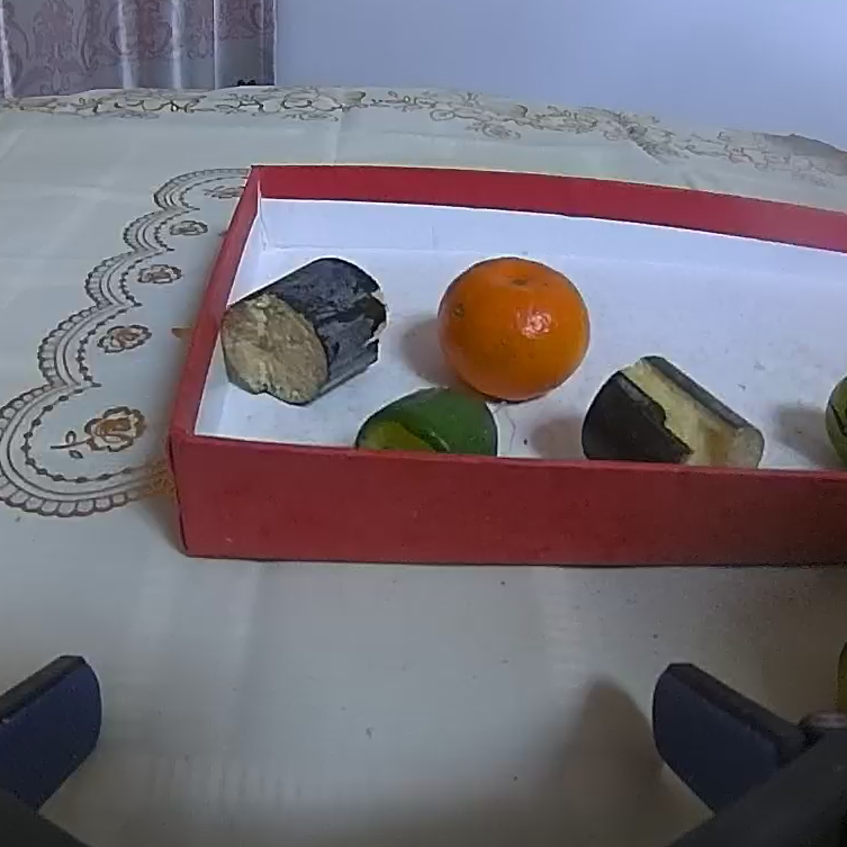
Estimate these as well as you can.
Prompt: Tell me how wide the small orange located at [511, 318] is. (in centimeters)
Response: 4.3 cm

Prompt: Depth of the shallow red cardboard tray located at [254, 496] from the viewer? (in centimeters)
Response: 17.3 cm

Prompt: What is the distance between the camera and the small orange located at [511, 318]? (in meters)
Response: 0.225 m

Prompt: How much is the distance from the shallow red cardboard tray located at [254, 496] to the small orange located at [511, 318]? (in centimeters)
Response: 9.3 cm

